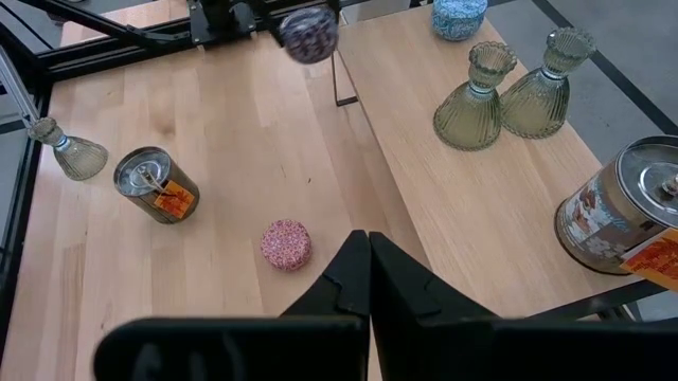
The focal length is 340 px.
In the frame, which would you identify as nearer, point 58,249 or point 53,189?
point 58,249

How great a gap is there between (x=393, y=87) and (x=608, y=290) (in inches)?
11.07

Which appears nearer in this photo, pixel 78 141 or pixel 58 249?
pixel 58 249

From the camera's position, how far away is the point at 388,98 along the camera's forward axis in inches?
15.36

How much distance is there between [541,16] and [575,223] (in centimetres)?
210.1

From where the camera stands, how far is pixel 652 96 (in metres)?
1.551

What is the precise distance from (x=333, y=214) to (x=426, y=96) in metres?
0.202

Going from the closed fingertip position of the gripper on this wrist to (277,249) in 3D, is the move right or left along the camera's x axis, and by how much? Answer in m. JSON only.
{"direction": "left", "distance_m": 0.084}

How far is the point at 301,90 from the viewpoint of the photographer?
1.982 feet

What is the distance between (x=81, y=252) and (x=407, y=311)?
57.3cm

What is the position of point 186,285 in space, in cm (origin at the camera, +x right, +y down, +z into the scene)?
(-19.8, 12.7, 45.3)

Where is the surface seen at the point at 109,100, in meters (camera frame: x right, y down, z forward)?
(-0.420, -0.166, 0.631)

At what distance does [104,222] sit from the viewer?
20.02 inches

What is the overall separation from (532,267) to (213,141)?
484mm

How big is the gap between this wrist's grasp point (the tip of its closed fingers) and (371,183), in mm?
399

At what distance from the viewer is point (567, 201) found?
0.294 meters

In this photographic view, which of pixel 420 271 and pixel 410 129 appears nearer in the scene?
pixel 420 271

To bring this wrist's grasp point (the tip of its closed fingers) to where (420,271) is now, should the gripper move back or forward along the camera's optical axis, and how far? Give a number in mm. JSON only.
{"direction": "back", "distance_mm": 33}

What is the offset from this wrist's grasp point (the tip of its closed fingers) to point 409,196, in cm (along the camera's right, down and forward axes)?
(6.0, -1.2, 22.1)

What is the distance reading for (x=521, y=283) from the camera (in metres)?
0.282

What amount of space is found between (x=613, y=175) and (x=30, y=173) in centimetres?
77.3

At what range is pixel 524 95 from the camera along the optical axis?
33.0 cm

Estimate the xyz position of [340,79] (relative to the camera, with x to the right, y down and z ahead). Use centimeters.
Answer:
(0.9, -19.5, 60.7)

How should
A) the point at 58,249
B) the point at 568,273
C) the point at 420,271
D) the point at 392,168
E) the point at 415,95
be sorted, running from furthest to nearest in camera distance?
1. the point at 58,249
2. the point at 415,95
3. the point at 392,168
4. the point at 568,273
5. the point at 420,271

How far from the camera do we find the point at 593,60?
168.4cm

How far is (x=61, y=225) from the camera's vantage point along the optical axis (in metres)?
0.512

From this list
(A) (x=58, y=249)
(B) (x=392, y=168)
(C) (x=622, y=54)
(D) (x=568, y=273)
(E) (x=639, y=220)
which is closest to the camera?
(E) (x=639, y=220)
